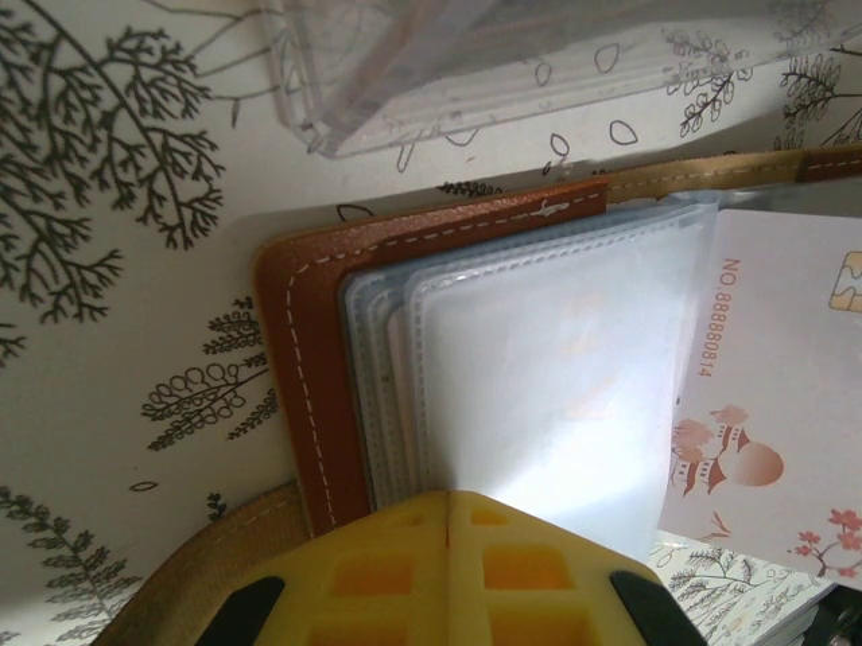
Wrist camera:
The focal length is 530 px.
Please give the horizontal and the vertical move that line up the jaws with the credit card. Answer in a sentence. The sideways and vertical offset from the gripper's axis to the credit card is 6.2 cm to the right and 1.4 cm up.
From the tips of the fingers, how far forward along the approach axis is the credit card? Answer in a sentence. The remaining forward travel before the fingers are even with the credit card is 1.4 cm.
